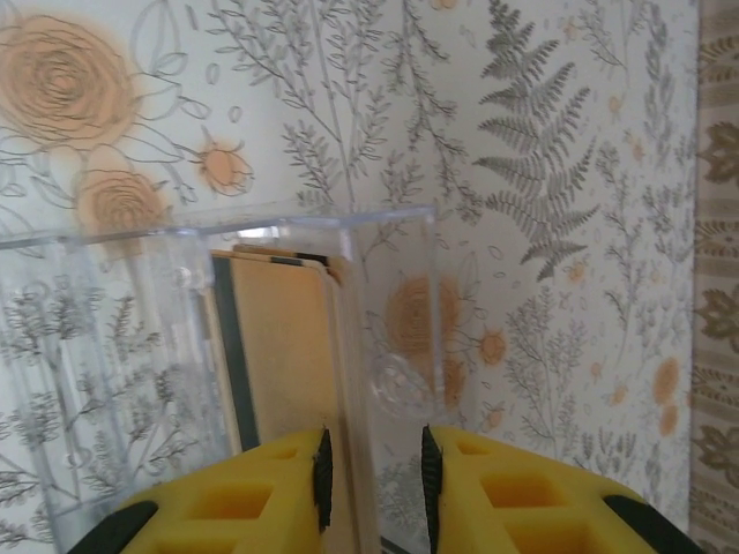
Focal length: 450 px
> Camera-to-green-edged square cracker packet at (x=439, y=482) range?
I can't see the green-edged square cracker packet here.
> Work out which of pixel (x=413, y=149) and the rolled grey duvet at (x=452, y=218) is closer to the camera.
I'd need a view that shows the rolled grey duvet, and this one doesn't.
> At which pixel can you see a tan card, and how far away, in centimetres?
(x=283, y=346), 10.5 centimetres
